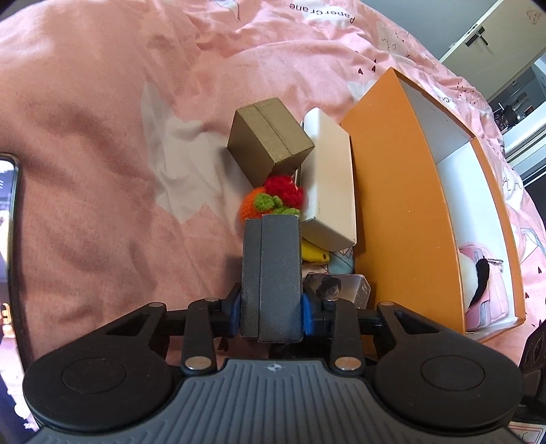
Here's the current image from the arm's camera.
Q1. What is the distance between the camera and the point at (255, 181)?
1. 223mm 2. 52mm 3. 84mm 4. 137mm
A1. 1

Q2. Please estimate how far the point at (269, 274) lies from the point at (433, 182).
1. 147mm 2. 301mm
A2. 1

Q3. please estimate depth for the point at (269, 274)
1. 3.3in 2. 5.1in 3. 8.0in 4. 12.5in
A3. 2

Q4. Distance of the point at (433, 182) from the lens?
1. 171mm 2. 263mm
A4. 1

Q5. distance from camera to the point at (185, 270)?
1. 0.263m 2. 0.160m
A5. 2

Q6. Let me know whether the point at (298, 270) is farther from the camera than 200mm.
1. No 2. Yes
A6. 1

